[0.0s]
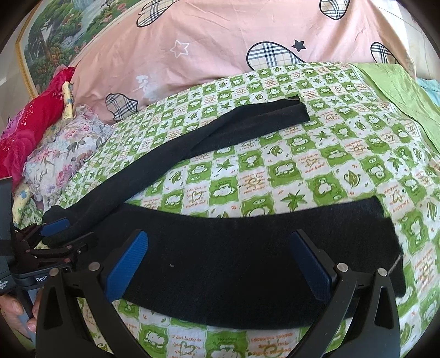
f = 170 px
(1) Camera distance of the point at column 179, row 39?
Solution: 36.2 cm
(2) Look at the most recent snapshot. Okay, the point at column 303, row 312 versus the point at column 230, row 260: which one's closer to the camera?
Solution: the point at column 303, row 312
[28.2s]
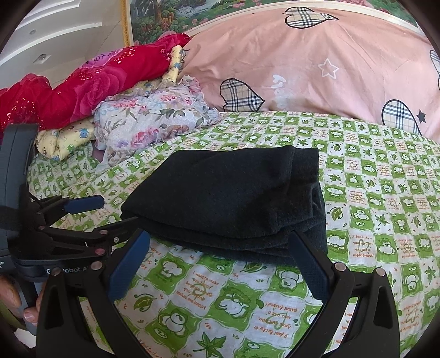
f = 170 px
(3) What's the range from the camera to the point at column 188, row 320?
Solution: 11.3 cm
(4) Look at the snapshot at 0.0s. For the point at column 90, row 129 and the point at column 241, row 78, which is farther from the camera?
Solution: the point at column 90, row 129
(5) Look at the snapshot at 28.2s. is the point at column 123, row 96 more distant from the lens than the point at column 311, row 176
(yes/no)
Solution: yes
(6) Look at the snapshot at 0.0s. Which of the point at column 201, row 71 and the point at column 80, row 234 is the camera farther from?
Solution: the point at column 201, row 71
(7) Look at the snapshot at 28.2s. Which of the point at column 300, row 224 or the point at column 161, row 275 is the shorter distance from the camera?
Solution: the point at column 300, row 224
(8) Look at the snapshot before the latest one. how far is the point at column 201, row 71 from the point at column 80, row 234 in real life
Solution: 52.7 cm
